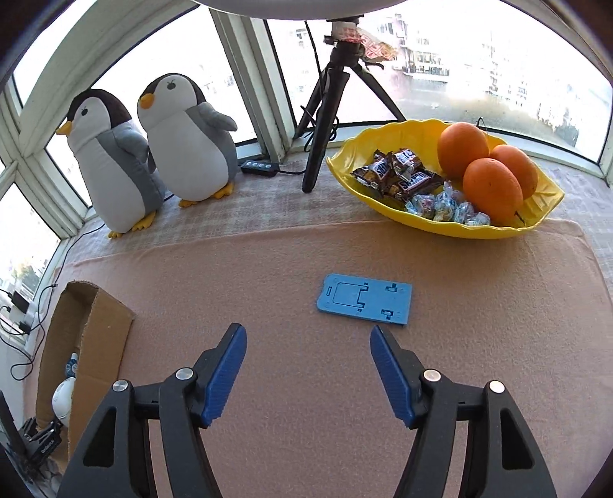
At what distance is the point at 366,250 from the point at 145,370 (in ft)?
0.89

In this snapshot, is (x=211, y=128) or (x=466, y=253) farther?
(x=211, y=128)

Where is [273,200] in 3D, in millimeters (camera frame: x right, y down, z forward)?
(-45, -87, 303)

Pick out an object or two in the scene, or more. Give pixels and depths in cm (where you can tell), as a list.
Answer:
- box [104,318]
- black tripod [326,115]: 22.8 cm
- yellow bowl [444,226]: 16.2 cm
- flat blue phone stand [366,299]: 19.1 cm

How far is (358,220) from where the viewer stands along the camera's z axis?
0.833ft

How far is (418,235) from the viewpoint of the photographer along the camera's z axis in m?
0.22

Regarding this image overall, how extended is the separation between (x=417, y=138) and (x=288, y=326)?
296mm

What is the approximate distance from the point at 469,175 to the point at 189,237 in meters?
0.36

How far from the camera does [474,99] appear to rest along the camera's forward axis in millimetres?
254

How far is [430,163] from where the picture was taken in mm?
270

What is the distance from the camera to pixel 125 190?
0.983 feet

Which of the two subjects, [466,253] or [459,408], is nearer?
[459,408]

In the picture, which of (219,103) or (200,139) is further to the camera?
(219,103)

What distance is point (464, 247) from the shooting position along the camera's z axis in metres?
0.20

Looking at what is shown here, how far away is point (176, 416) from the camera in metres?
0.05

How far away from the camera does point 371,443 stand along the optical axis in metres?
0.13

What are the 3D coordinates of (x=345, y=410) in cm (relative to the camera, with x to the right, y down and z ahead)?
(2.8, 10.7, 15.0)

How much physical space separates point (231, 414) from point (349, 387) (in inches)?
3.95
